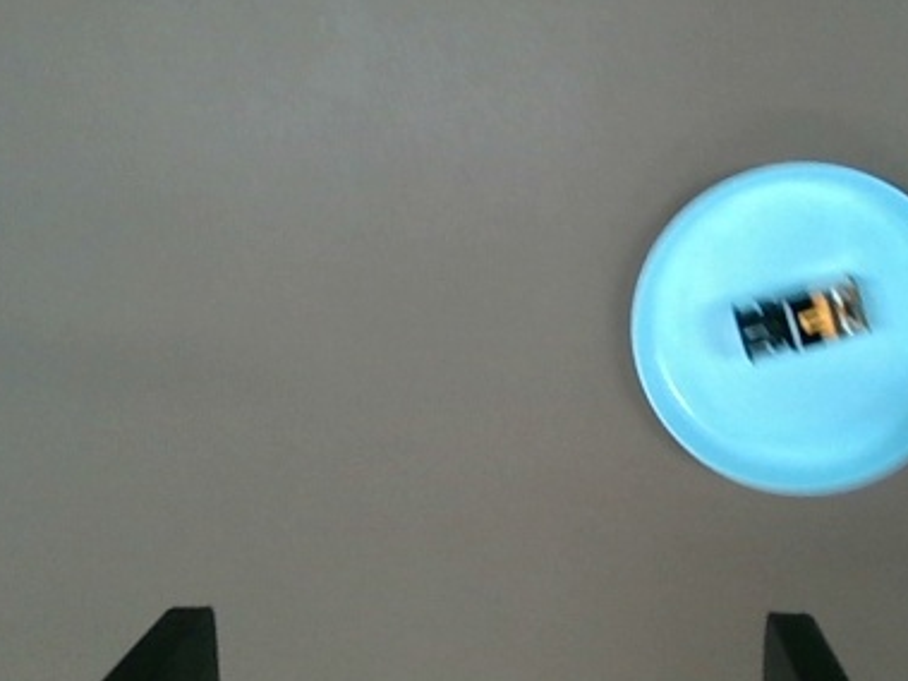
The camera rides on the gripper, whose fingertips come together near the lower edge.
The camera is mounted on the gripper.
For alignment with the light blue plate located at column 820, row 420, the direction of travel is right.
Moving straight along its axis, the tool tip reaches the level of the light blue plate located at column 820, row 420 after 37 cm.
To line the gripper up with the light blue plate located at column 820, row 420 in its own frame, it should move 17 cm to the right and 3 cm down.
